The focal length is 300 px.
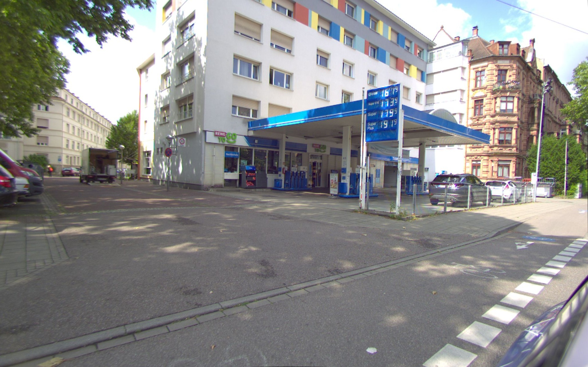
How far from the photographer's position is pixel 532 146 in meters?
41.0

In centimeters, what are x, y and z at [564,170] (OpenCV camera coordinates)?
(2724, -95, 3013)

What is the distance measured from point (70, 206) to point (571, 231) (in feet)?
54.1

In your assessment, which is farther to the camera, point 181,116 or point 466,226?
point 181,116

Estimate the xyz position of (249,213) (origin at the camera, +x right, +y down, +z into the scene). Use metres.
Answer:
(-1.35, 1.08, 10.05)

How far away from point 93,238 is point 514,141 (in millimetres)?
41711

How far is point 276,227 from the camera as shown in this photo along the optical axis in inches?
302

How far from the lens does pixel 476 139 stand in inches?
926

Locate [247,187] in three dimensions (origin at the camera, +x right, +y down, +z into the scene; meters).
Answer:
(-3.03, 0.53, 21.51)

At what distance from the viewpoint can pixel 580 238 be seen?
8.48 meters

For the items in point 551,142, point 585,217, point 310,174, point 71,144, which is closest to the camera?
point 585,217

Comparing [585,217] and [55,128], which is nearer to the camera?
[585,217]

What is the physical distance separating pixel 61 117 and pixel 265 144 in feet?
173

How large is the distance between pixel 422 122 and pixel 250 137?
1169 centimetres

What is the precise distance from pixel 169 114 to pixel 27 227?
772 inches

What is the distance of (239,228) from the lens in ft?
24.4

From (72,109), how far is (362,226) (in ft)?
239

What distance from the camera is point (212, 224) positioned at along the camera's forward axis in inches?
313

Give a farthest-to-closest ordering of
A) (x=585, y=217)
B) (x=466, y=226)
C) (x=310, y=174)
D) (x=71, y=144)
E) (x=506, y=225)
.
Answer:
(x=71, y=144)
(x=310, y=174)
(x=585, y=217)
(x=506, y=225)
(x=466, y=226)

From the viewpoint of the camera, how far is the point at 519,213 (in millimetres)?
12829

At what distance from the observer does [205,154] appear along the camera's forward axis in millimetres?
20409

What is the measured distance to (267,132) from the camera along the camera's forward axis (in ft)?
74.5

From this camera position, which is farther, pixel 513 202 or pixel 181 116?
pixel 181 116
